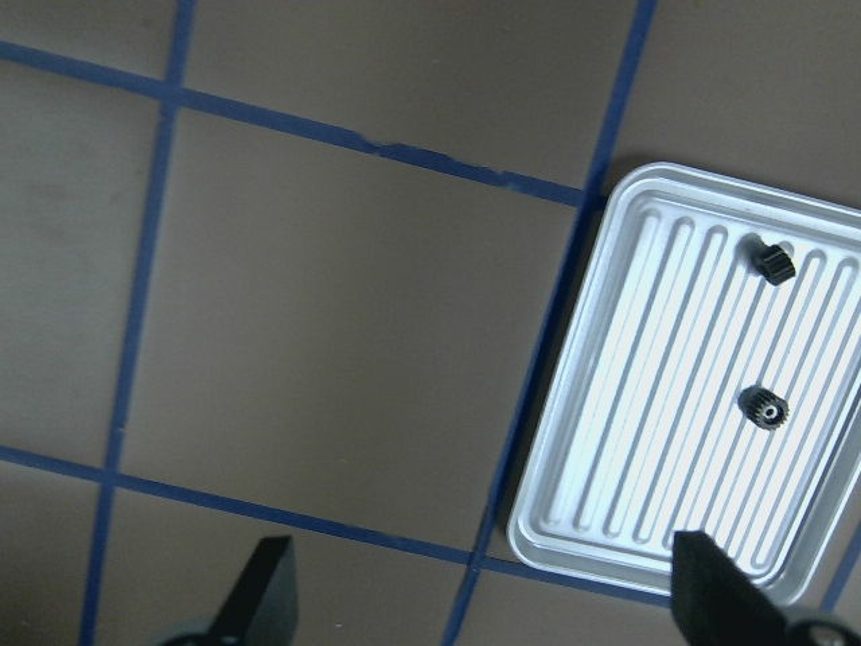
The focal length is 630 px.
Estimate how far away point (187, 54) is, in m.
0.33
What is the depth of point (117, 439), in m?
0.39
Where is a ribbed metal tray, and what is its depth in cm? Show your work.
Location: (647, 450)
Edge pixels: (660, 590), (764, 188)
Size in the image = sqrt((764 - 660)**2 + (590 - 188)**2) = 415 px
Actual size ~ 26.4 cm
Distance from the camera = focal length * actual size / size in the image = 630 * 26.4 / 415 = 40.1 cm
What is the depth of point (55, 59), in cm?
33.5
